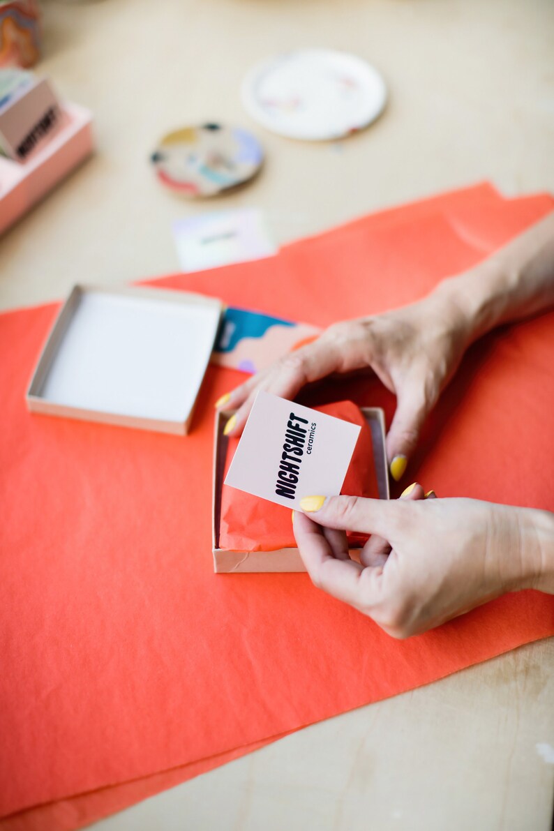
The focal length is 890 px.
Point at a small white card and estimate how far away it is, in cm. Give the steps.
Location: (292, 453)
Endpoints: (231, 461), (354, 444)
Apparent size = √((354 - 231)² + (461 - 444)²) = 124 px
Actual size ≈ 5.7 cm
Distance = focal length · actual size / apparent size = 890 · 5.7 / 124 = 40.9 cm
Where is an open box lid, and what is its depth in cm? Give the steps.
Location: (126, 356)
Endpoints: (30, 385), (216, 333)
Apparent size = √((216 - 30)² + (385 - 333)²) = 193 px
Actual size ≈ 10.9 cm
Distance = focal length · actual size / apparent size = 890 · 10.9 / 193 = 50.3 cm
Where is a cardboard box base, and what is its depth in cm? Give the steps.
Location: (278, 555)
Endpoints: (213, 550), (383, 429)
Apparent size = √((383 - 213)² + (550 - 429)²) = 209 px
Actual size ≈ 10.1 cm
Distance = focal length · actual size / apparent size = 890 · 10.1 / 209 = 43.0 cm
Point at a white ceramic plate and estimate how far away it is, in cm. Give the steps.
Location: (315, 94)
Endpoints: (243, 94), (386, 94)
Apparent size = 386 - 243 = 143 px
Actual size ≈ 10.9 cm
Distance = focal length · actual size / apparent size = 890 · 10.9 / 143 = 67.8 cm
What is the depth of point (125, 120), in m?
0.650
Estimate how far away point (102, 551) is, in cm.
44.1
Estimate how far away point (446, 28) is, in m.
0.761
